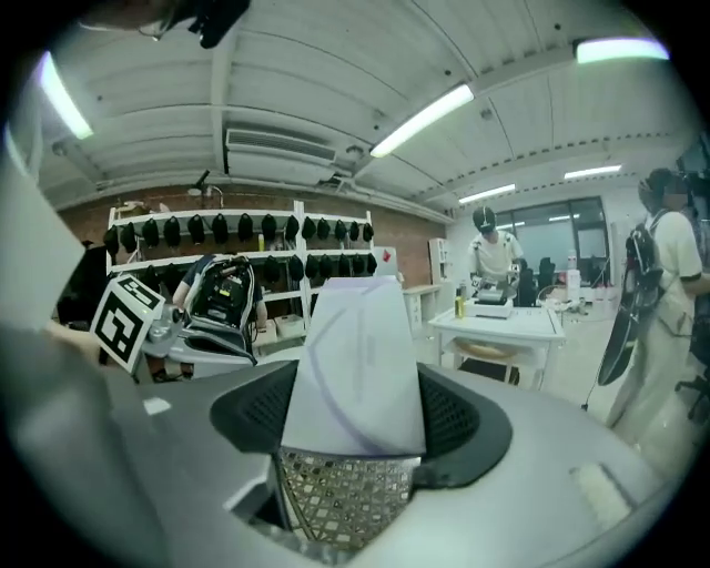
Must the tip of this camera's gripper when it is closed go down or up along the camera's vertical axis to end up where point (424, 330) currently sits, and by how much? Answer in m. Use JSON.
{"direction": "down", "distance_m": 0.821}

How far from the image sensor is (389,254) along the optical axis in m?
2.56

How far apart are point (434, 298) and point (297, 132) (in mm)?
3705

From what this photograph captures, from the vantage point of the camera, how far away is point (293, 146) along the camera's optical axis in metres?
1.51

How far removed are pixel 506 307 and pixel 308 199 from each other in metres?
2.77

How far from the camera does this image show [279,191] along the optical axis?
2156 mm

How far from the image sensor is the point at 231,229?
67.01 inches

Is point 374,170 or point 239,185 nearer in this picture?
point 239,185

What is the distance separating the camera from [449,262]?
449.5cm

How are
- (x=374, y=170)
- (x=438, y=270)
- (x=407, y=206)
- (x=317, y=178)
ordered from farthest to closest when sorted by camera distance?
(x=438, y=270), (x=407, y=206), (x=374, y=170), (x=317, y=178)

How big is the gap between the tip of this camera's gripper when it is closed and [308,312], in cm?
175.0

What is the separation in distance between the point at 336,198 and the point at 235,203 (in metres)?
1.61

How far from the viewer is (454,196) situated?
11.835 feet

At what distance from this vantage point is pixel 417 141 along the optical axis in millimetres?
1840

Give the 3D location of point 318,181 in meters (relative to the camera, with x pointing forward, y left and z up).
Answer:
(2.308, 0.594, 1.570)

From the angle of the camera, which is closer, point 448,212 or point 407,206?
point 407,206

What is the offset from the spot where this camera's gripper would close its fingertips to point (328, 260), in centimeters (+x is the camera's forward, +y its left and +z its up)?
(177.1, 32.0, 32.1)

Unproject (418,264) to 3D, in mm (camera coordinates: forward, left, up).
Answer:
(4052, -1531, 479)

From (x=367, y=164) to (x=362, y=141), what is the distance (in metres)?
0.34

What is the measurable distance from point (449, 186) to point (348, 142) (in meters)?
2.36

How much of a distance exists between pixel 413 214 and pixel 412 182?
1067mm

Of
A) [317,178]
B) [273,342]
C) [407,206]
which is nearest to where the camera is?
[273,342]

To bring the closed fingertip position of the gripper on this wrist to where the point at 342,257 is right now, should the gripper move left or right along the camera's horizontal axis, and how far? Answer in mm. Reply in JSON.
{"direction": "left", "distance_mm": 178}

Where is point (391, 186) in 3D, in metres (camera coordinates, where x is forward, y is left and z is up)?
(3.216, -0.702, 2.041)

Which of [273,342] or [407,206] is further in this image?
[407,206]

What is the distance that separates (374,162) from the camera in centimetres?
206.9

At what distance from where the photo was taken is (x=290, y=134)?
1.54 metres
